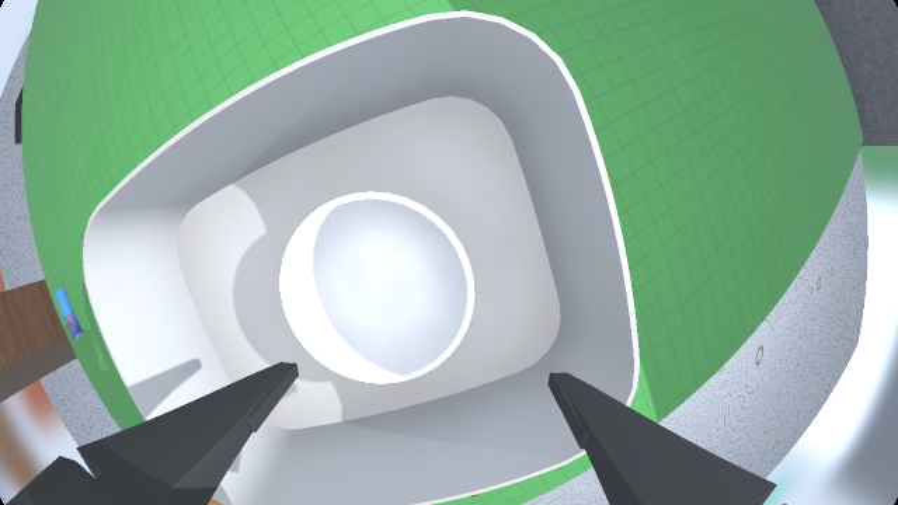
From the jaws, how far left or right is the bowl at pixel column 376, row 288?
(A) 2.6 centimeters to the right
(B) 2.6 centimeters to the left
=> B
On which side, left or right, of the fingers is pixel column 315, row 331?
(A) left
(B) right
=> A
Please report the distance between the fingertips and the bin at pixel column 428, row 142.
(A) 7.5 centimeters
(B) 10.7 centimeters
(C) 5.3 centimeters
(D) 3.7 centimeters
=> B
How much should the hand move in the plane at right angles to the fingers to point right at pixel column 324, row 42?
(A) 5.8 centimeters to the right; 14.3 centimeters down
(B) 5.8 centimeters to the left; 14.3 centimeters up
(C) 5.8 centimeters to the right; 14.3 centimeters up
(D) 5.8 centimeters to the left; 14.3 centimeters down
=> B
Side offset from my fingertips to pixel column 717, row 55?
(A) 21.4 centimeters to the right
(B) 21.4 centimeters to the left
=> A
Report the distance the bowl lies ahead of the fingertips along the gripper's heading.
(A) 3.5 centimeters
(B) 2.0 centimeters
(C) 6.3 centimeters
(D) 1.1 centimeters
=> C
vertical gripper-frame offset to the bowl in cm?
=> 1.1 centimeters up.
Does the TCP fall short of pixel column 315, row 331 after 3 centimeters along its heading?
(A) Yes
(B) No
=> A
